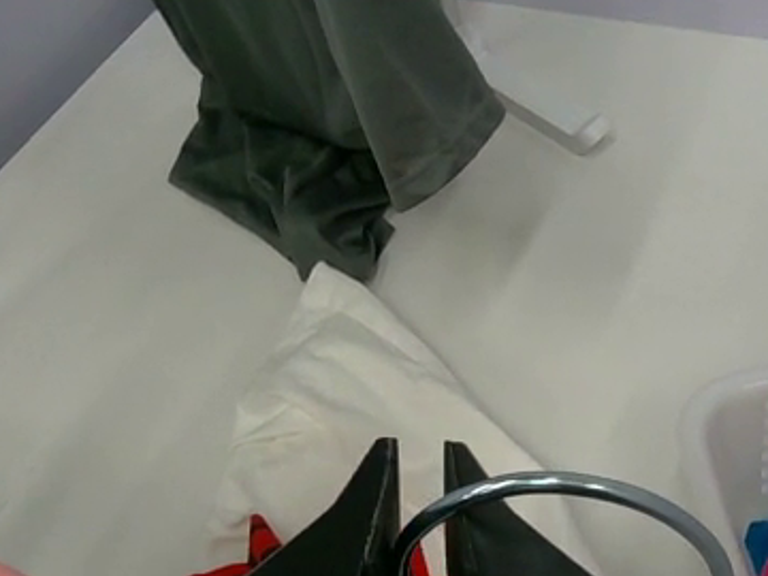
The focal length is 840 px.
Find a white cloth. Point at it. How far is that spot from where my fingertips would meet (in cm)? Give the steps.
Where the fingertips would meet: at (418, 461), depth ≈ 14.9 cm
White cloth: at (346, 380), depth ≈ 58.8 cm
Ahead = object depth − fingertip depth = 58.8 − 14.9 = 43.9 cm
Right of the fingertips ≈ -5.6 cm
Down from the fingertips ≈ 0.0 cm
Distance = √(ahead² + right² + down²) = √(43.9² + (-5.6)² + 0.0²) = 44.3 cm
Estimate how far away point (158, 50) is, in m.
0.889
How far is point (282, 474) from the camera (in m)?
0.569
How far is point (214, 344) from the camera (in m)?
0.646
